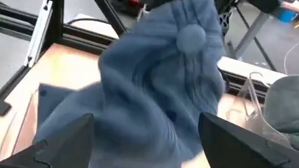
Nearest to the fingers out of the hat near column 163, row 97 and the pompom near column 192, row 34?
The hat is closer.
